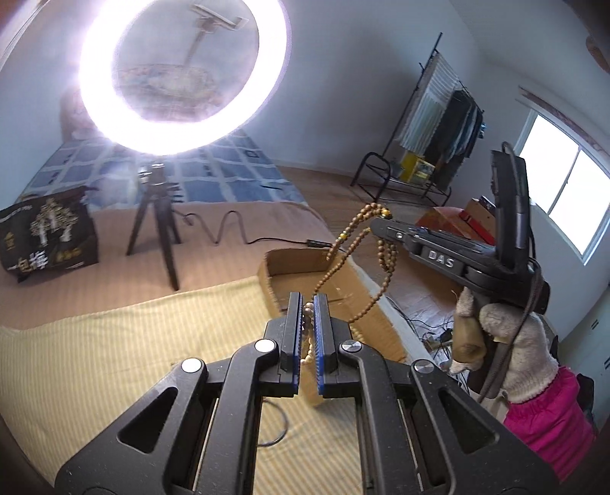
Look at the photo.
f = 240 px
Find out if the box @ x=305, y=266 is farther than 1 m from the camera Answer: no
In this picture, how far from the camera is pixel x=189, y=216, in m? Answer in a sentence. Answer: From the lens, pixel x=189, y=216 is about 0.498 m away.
Does the camera see pixel x=232, y=99 from a shorter distance than pixel x=482, y=203? Answer: yes
So how far is pixel x=220, y=99 from the box @ x=305, y=266, in m? Answer in a sentence. Answer: Measured point to point, pixel x=220, y=99 and the box @ x=305, y=266 are 0.336 m apart.
Distance from pixel x=482, y=203 to pixel x=189, y=216, in m? Answer in a sentence. Answer: In the real scene, pixel x=189, y=216 and pixel x=482, y=203 are separated by 2.011 m, point to point.
Can you tell me which is farther away, pixel x=171, y=137 or pixel x=479, y=258? Answer in a sentence. Answer: Comparing how far pixel x=171, y=137 and pixel x=479, y=258 are from the camera, the farther is pixel x=171, y=137.
